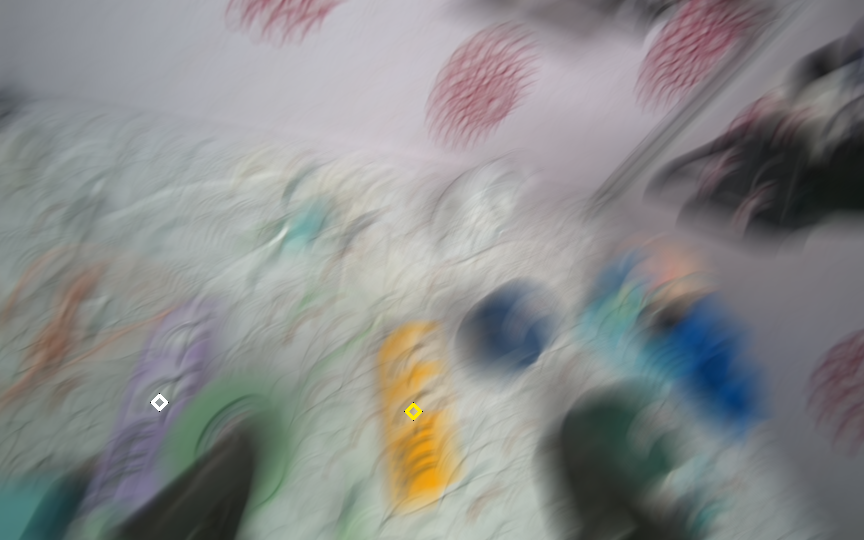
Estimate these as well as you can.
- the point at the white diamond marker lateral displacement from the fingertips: Left: 0.217 m.
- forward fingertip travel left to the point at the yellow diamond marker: 0.159 m.
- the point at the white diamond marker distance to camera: 0.261 m.
